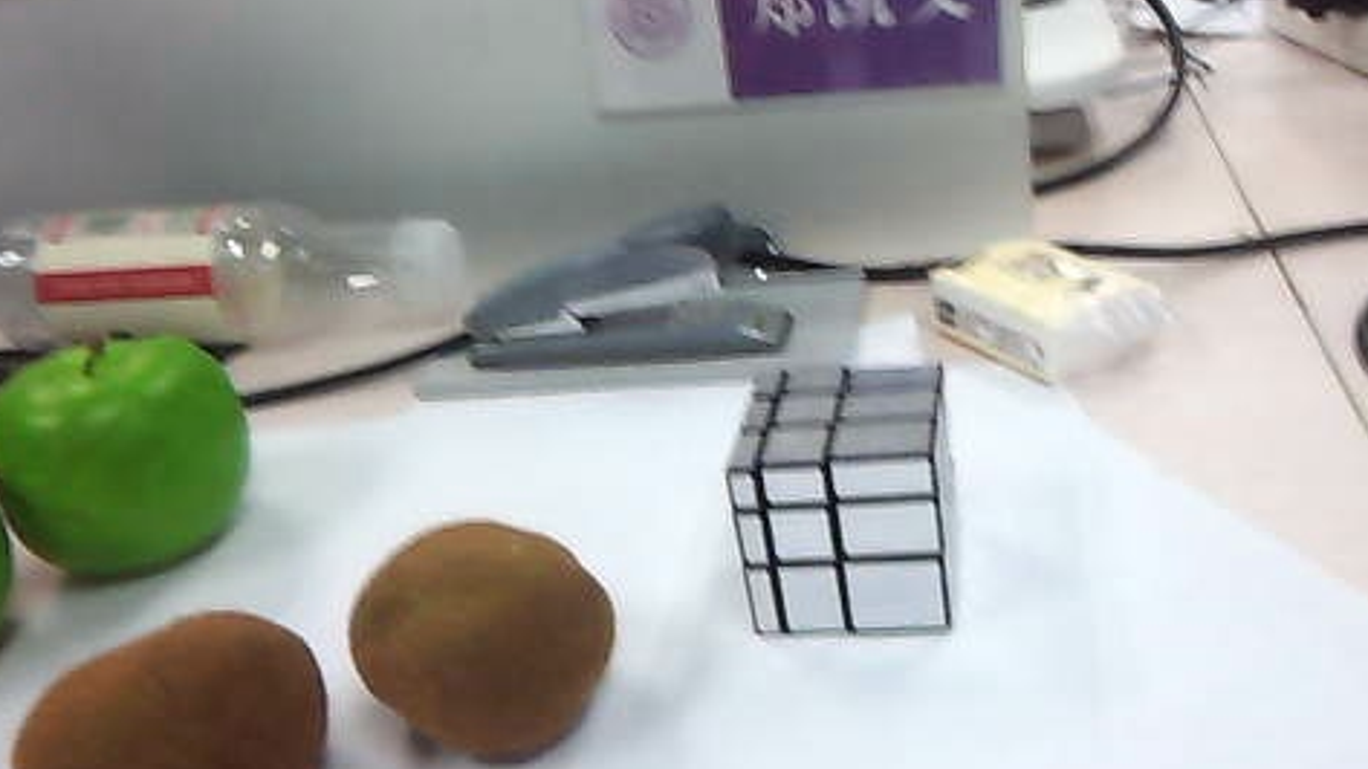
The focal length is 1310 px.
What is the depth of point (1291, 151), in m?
0.69
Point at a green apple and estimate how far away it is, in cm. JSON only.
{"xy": [114, 440], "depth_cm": 41.9}
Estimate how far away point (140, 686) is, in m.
0.31
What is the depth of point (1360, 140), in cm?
69.7
